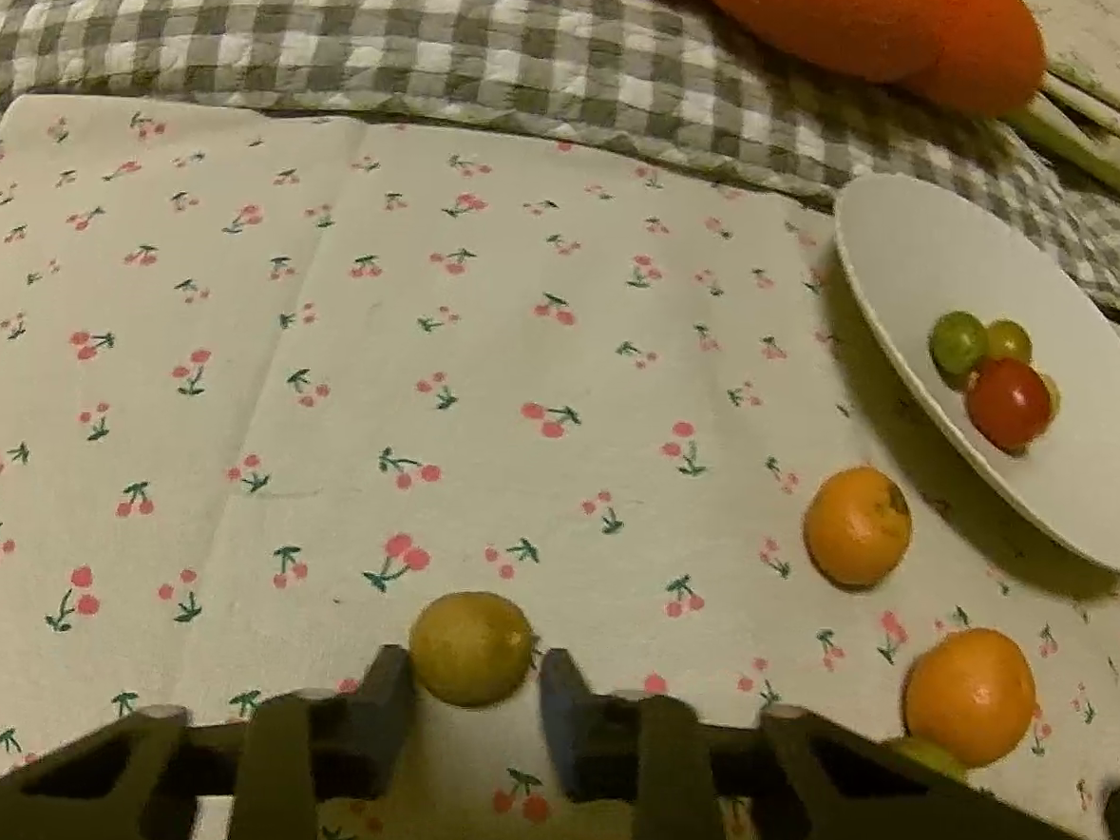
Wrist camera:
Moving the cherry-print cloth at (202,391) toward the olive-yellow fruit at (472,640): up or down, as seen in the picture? Down.
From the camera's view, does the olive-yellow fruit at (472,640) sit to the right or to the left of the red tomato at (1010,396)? Left.
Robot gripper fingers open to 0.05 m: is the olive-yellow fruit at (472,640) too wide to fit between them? No.
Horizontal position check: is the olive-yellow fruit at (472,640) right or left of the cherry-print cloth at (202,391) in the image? Right.
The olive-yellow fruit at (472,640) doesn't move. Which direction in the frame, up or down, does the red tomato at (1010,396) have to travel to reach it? Down.
